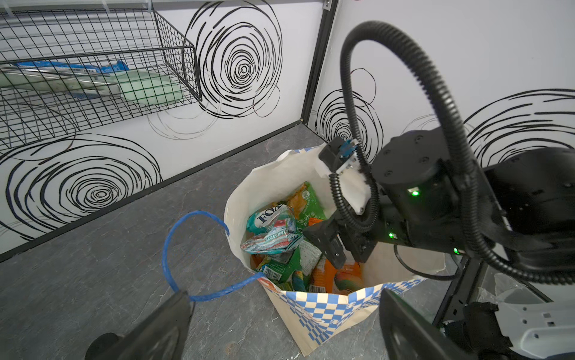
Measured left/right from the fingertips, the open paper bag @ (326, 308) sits 5.0 cm right.
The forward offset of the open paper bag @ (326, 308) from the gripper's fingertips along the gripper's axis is 8.6 cm.
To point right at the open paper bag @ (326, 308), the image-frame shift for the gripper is down.
